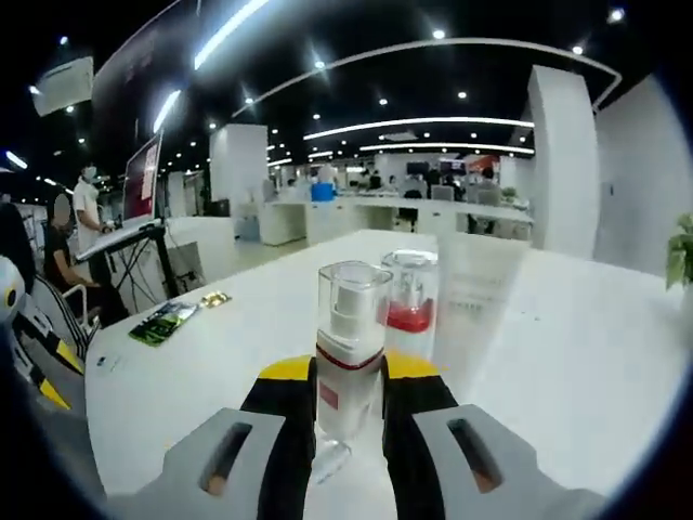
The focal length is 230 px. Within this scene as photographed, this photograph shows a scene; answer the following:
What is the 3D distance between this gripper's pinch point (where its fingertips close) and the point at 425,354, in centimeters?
5.2

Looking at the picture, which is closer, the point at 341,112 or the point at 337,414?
the point at 337,414

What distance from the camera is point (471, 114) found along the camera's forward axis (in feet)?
11.599

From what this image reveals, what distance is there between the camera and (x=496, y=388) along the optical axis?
0.192 metres

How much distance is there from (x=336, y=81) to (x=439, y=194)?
2.707 metres

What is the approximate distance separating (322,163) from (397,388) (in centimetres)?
575.8

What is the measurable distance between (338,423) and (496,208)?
303.3cm

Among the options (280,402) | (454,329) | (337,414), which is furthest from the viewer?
(454,329)

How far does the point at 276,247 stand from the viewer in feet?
11.799

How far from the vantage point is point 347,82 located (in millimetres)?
3121

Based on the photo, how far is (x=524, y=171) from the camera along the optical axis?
159.52 inches

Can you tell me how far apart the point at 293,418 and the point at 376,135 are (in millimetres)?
5823

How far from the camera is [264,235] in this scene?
146.09 inches

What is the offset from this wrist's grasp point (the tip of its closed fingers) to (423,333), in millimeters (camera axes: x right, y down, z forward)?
(40, -3, 17)

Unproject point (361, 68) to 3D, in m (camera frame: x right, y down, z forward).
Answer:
(0.192, -2.900, 2.681)

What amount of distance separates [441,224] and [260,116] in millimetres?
4438

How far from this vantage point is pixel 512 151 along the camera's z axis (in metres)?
4.120

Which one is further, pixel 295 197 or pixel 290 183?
pixel 290 183

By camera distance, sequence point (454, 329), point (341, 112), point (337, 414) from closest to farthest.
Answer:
point (337, 414), point (454, 329), point (341, 112)

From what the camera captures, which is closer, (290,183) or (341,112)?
(341,112)

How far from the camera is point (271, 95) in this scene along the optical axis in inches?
133.04

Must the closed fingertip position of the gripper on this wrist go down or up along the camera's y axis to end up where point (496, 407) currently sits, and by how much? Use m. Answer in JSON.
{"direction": "down", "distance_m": 0.108}

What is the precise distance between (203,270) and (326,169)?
4075 mm

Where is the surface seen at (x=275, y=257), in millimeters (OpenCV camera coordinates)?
(-1028, 20, 3120)

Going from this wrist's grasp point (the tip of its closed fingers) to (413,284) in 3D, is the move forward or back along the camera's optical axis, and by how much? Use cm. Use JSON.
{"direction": "forward", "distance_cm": 2.2}

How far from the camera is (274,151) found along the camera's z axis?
16.600ft

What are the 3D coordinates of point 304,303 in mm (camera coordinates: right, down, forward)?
(-84, 91, 426)
